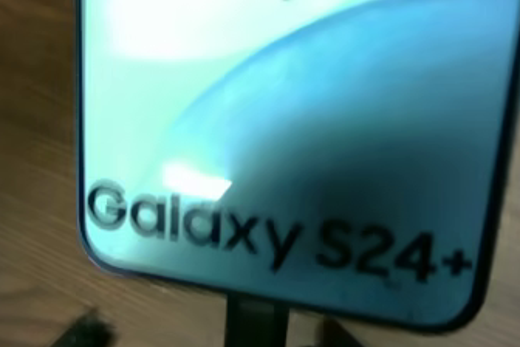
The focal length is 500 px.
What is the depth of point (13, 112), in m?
0.309
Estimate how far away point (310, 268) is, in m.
0.081
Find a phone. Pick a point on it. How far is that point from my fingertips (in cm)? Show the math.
Where the fingertips would meet: at (218, 343), depth ≈ 9.5 cm
Phone: at (308, 11), depth ≈ 7.2 cm
Ahead = object depth − fingertip depth = 7.2 − 9.5 = -2.3 cm
Right of the fingertips ≈ 1.3 cm
Down from the fingertips ≈ -5.6 cm
Distance = √(ahead² + right² + down²) = √((-2.3)² + 1.3² + (-5.6)²) = 6.2 cm
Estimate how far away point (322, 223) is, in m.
0.079
